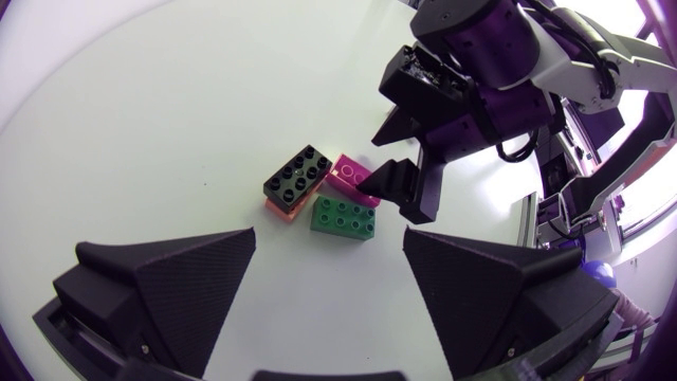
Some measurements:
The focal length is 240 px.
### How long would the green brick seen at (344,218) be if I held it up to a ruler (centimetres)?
about 6.5 centimetres

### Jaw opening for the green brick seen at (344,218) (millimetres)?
about 34 millimetres

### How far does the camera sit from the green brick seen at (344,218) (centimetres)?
about 23.5 centimetres

